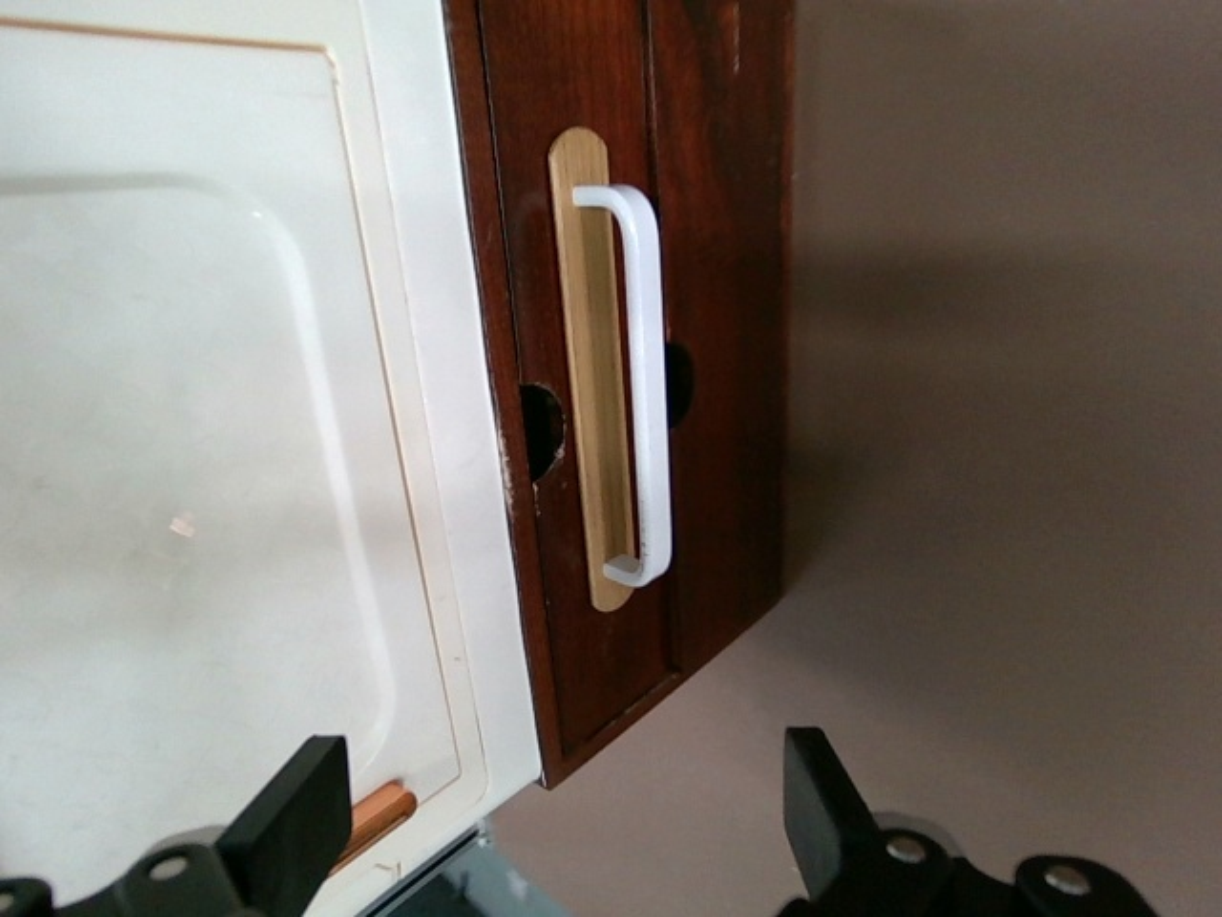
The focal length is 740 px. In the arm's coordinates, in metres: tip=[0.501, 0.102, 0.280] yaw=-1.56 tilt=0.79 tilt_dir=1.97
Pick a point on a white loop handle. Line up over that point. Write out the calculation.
White loop handle: at (638, 381)
Where the gripper would land: (996, 388)
Error right in the image ~ -0.084 m
Error up in the image ~ 0.027 m
Image right, in the arm's axes = (cos(yaw), sin(yaw)) = (cos(-1.56), sin(-1.56)) = (0.011, -1.000)
Image up, in the arm's axes = (-sin(yaw), cos(yaw)) = (1.000, 0.011)
Move = error right * image right + error up * image up = -0.084 * (0.011, -1.000) + 0.027 * (1.000, 0.011) = (0.026, 0.084) m
New position = tip + move = (0.501, 0.102) + (0.026, 0.084) = (0.527, 0.186) m
Distance to move = sqrt(0.026**2 + 0.084**2) = 0.088 m
Lined up to begin with (within 0.02 m)? 0.088 >= 0.02, so no
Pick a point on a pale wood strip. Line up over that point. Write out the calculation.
Pale wood strip: at (594, 459)
Where the gripper would land: (996, 388)
Error right in the image ~ -0.110 m
Error up in the image ~ -0.015 m
Image right, in the arm's axes = (cos(yaw), sin(yaw)) = (cos(-1.56), sin(-1.56)) = (0.011, -1.000)
Image up, in the arm's axes = (-sin(yaw), cos(yaw)) = (1.000, 0.011)
Move = error right * image right + error up * image up = -0.110 * (0.011, -1.000) + (-0.015) * (1.000, 0.011) = (-0.016, 0.110) m
New position = tip + move = (0.501, 0.102) + (-0.016, 0.110) = (0.485, 0.212) m
Distance to move = sqrt((-0.016)**2 + 0.110**2) = 0.111 m
Lined up to begin with (within 0.02 m)? 0.111 >= 0.02, so no
